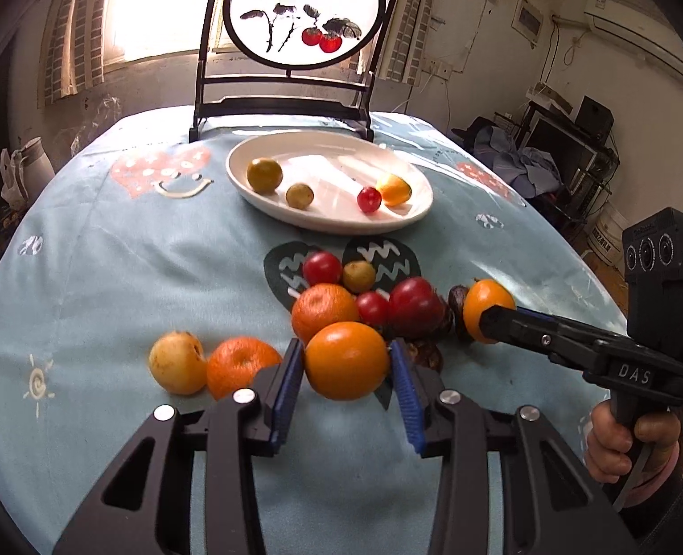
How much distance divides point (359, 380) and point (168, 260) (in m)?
0.190

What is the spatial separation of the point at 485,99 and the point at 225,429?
67.27 inches

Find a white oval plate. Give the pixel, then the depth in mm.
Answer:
(328, 219), 226 mm

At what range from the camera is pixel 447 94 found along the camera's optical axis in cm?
110.6

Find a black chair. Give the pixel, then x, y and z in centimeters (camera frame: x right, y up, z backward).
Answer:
[284,104], at (-11.6, 34.7, -46.2)

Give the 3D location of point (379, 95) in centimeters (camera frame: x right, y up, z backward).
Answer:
(16.6, 82.0, -102.8)

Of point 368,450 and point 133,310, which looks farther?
point 133,310

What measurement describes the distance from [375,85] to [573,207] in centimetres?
106.2

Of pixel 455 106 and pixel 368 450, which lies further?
pixel 455 106

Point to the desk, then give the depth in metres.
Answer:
(123, 269), 0.182 metres

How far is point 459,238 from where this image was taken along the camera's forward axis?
0.312 meters

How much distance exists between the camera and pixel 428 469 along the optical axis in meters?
0.134

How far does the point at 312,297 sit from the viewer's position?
173 mm

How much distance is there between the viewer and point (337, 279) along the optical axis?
0.214m

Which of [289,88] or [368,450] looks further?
[289,88]

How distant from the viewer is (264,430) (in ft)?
0.221

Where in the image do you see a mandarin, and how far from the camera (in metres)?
(324,306), 0.167 metres

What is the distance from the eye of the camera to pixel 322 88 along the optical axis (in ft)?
3.188

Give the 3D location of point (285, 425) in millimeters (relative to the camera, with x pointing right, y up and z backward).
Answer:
(-18, -48, -78)

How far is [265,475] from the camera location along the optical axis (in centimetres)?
11.8

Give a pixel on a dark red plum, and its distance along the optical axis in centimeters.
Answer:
(415, 300), 16.8 centimeters

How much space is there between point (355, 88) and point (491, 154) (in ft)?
2.809

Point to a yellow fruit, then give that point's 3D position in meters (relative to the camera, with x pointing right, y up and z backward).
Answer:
[177,369], at (-0.088, -0.049, -0.122)
